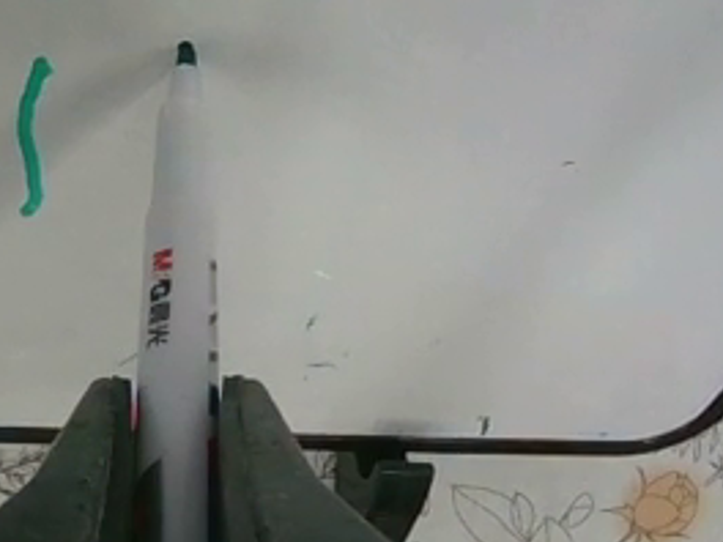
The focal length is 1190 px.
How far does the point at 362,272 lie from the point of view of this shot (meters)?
~0.233 meters
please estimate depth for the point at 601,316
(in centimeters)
~25.7 centimeters
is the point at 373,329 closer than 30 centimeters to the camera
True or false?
True
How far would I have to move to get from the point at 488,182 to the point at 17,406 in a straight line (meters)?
~0.110 meters
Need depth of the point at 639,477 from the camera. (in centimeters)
~32.7 centimeters
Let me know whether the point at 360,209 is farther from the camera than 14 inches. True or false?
False
